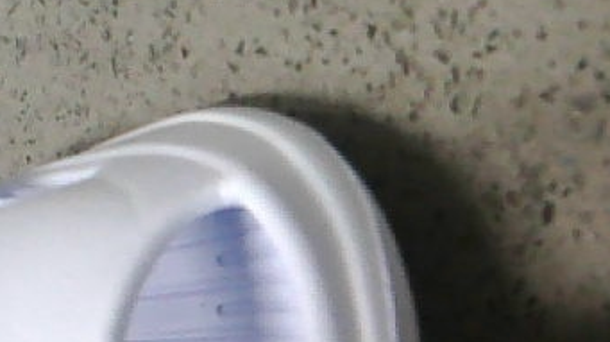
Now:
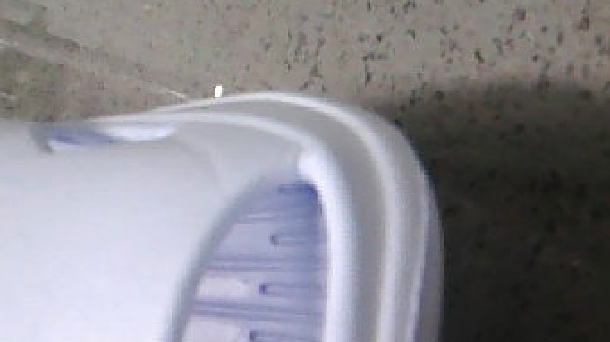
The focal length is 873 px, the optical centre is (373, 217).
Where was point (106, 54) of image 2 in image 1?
out of view
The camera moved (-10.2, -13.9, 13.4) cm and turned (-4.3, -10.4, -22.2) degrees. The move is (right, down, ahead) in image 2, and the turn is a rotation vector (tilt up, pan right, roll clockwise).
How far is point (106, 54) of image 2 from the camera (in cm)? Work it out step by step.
In image 1: out of view, so can't triangulate
Depth by eye ≈ 41.8 cm
